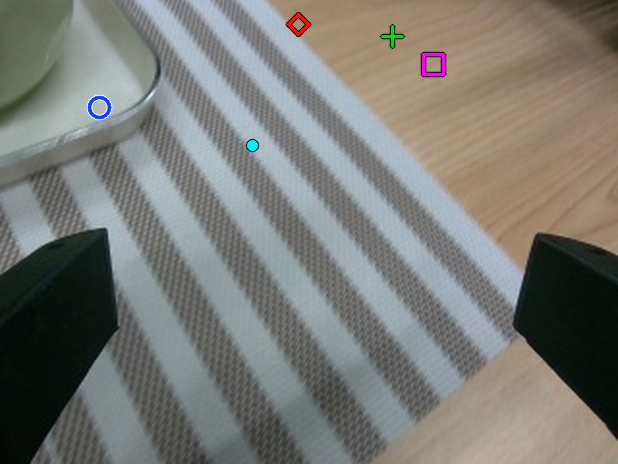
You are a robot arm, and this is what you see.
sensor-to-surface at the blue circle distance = 0.17 m
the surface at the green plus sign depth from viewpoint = 0.22 m
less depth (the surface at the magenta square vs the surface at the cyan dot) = the surface at the cyan dot
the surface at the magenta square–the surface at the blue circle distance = 0.16 m
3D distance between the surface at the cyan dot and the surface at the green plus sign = 0.11 m
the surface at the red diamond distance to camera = 0.22 m
